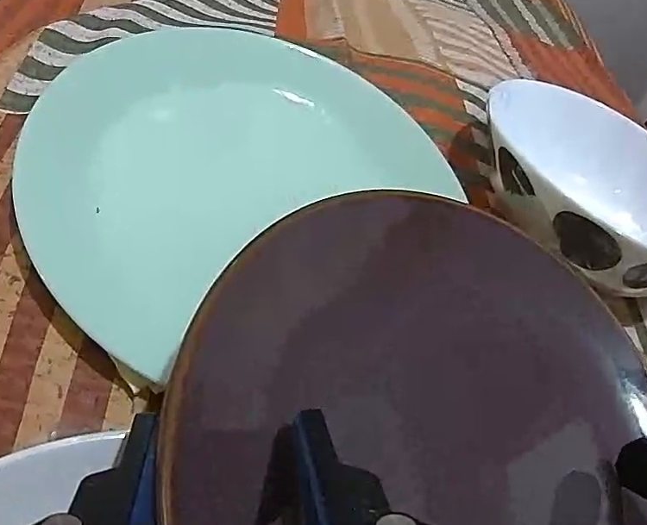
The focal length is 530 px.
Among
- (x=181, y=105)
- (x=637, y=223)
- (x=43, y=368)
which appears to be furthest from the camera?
(x=637, y=223)

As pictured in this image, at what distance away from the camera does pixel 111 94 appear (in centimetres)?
19.5

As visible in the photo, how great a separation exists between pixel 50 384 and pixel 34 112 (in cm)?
10.0

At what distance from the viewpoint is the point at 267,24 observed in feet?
1.032

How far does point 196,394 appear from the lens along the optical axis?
0.361 feet

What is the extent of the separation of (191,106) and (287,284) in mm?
118

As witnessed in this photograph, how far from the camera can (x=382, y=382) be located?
0.143 m

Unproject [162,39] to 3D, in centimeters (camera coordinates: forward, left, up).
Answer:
(21.6, 6.9, 10.2)

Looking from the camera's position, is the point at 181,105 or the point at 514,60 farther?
the point at 514,60

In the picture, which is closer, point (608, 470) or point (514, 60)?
point (608, 470)

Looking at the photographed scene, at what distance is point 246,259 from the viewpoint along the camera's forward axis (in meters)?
0.131

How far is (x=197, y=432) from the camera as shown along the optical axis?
0.106 m

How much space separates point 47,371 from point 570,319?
7.03 inches

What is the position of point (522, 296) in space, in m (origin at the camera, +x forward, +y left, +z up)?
(0.177, -0.070, -0.011)

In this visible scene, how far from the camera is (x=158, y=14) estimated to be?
10.79 inches

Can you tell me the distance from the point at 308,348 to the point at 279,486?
3.7 centimetres

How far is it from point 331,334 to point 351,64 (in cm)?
19.6

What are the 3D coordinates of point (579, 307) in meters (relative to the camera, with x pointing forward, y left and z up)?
(0.183, -0.097, -0.015)

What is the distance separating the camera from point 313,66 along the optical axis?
0.804 feet

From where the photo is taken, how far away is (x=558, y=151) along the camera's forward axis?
0.921 ft

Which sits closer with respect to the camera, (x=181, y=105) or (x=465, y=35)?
(x=181, y=105)

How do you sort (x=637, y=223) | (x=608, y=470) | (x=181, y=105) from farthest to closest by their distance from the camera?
(x=637, y=223)
(x=181, y=105)
(x=608, y=470)

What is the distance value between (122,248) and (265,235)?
2.25 inches
